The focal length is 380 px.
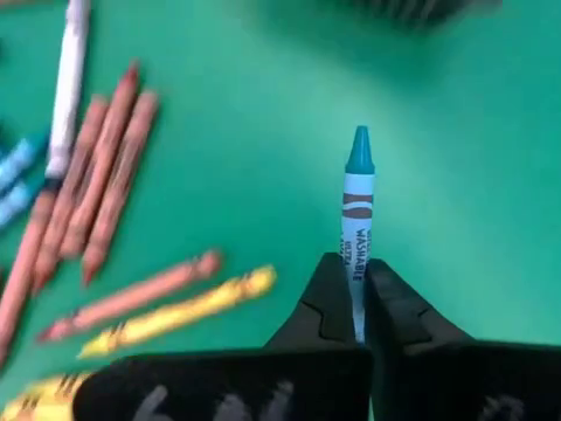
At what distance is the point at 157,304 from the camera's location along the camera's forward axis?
188 millimetres

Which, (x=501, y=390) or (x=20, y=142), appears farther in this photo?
(x=20, y=142)

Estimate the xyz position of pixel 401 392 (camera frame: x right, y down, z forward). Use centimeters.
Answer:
(2.1, 3.1, 6.2)

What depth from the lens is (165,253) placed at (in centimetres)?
19.4

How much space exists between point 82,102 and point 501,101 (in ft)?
0.69

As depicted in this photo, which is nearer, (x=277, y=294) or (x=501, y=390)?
(x=501, y=390)

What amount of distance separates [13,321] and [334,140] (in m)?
0.18

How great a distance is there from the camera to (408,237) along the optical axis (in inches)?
7.09

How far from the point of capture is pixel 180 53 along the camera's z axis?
0.20m

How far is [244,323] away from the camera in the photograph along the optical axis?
0.18m

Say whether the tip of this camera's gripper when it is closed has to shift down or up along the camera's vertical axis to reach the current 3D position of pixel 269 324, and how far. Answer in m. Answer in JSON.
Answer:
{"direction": "down", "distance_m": 0.036}

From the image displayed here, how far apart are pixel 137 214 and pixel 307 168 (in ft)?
0.29

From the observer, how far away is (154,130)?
199 millimetres

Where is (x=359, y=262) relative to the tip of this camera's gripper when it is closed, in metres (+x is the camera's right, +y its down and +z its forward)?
(-0.001, -0.005, -0.011)

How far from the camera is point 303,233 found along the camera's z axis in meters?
0.19

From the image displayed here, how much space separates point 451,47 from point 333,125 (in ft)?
0.23

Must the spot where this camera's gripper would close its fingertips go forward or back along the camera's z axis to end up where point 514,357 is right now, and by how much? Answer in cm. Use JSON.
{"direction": "back", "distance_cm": 7.3}

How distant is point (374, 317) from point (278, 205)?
0.12 meters

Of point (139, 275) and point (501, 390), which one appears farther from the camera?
point (139, 275)

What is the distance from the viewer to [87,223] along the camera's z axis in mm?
191

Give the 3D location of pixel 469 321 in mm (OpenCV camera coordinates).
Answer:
(90, 53, 172)

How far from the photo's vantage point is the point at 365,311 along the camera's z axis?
88 mm

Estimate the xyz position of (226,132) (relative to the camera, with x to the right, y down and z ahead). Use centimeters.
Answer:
(-2.7, -3.9, 19.6)

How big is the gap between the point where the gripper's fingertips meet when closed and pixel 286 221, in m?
0.08

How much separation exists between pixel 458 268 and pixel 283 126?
111 mm
